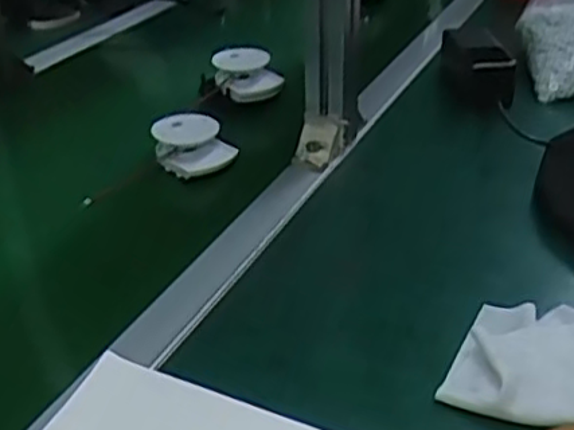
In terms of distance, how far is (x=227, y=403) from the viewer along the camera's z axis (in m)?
0.480

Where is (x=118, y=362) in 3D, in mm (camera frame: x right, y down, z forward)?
(-107, 94, 502)

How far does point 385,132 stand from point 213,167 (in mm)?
174

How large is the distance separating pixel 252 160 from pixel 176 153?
0.076 m

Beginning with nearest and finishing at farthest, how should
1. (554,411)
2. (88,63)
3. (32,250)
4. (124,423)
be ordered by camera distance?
(554,411)
(124,423)
(32,250)
(88,63)

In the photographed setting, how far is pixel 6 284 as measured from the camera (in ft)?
3.506

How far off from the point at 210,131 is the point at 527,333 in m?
0.378

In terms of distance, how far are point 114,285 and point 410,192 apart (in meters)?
0.454

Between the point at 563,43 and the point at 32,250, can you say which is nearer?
the point at 563,43

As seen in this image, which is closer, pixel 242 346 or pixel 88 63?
pixel 242 346

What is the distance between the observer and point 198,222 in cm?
86.7

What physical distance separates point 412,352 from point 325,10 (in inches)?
13.53

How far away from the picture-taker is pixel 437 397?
48.1 centimetres

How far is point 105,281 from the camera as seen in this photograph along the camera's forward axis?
1.006 m

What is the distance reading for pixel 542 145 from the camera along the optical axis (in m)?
0.763

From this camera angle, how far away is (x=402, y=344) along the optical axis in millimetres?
534

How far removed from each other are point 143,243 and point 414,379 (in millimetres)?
514

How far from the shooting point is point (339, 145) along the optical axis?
767 mm

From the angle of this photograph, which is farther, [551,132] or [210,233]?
[210,233]

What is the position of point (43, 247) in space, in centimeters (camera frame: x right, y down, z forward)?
(-32.6, 4.4, 105.4)

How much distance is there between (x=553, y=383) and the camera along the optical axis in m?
0.475

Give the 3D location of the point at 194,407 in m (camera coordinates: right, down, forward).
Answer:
(-0.057, 0.119, 0.489)

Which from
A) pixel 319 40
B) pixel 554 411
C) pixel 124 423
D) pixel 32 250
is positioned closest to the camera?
pixel 554 411
